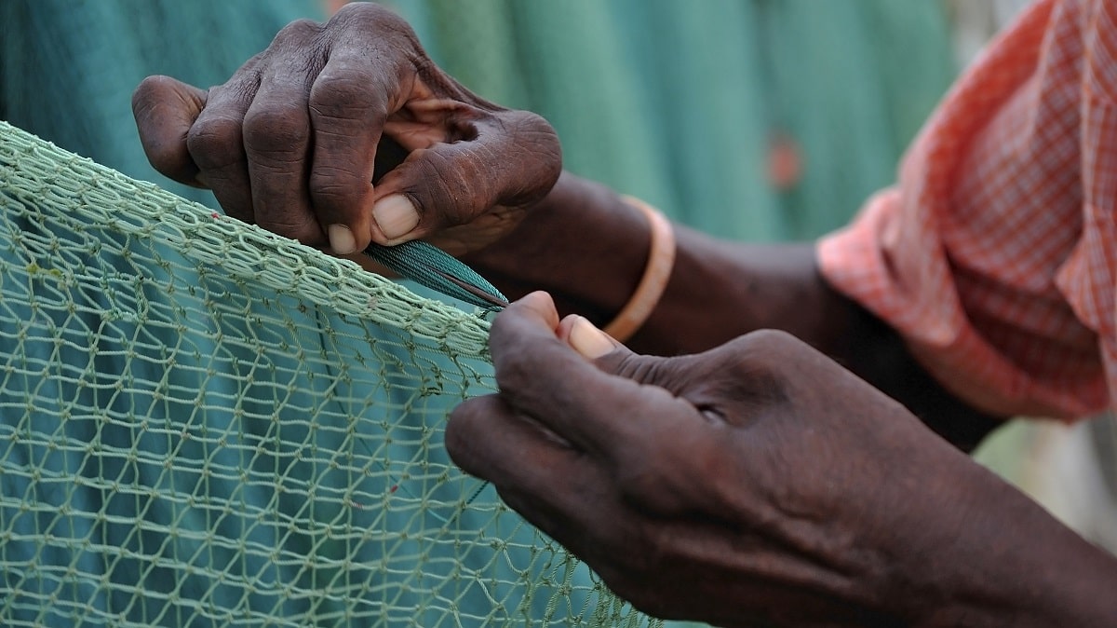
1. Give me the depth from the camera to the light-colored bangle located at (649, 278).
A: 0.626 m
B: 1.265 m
A
